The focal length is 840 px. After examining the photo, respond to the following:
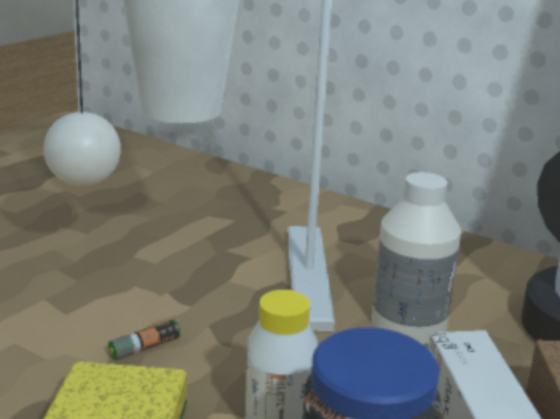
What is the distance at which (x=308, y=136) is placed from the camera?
914 mm

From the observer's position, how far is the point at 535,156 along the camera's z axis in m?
0.775

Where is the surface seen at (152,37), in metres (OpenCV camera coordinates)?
(-0.085, -0.115, 0.561)

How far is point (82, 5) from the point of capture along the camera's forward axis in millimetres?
1043

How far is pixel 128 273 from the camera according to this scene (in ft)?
2.316

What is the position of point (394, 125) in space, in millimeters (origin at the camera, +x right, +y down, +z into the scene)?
(117, -86, 849)

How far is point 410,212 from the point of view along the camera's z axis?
59.8 centimetres

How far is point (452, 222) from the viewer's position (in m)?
0.604

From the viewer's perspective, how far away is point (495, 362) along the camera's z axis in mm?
543

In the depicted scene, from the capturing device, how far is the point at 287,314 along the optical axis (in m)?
0.489

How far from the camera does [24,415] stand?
53.9cm
